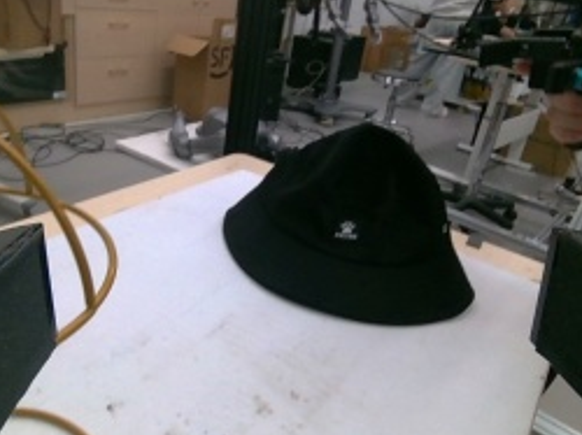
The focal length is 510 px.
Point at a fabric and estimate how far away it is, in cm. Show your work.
Pixel: (336, 233)
Edge pixels: (247, 272), (442, 209)
Size in pixels = √((442 - 247)² + (272 - 209)²) = 205 px
True size ≈ 22.7 cm
Distance = focal length × true size / size in pixels = 510 × 22.7 / 205 = 56.5 cm
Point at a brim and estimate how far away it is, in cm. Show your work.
Pixel: (417, 294)
Edge pixels: (225, 235), (474, 295)
Size in pixels = √((474 - 225)² + (295 - 235)²) = 256 px
True size ≈ 29.5 cm
Distance = focal length × true size / size in pixels = 510 × 29.5 / 256 = 58.8 cm
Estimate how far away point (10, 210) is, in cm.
197.4
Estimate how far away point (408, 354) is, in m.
0.480
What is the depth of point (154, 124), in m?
3.085
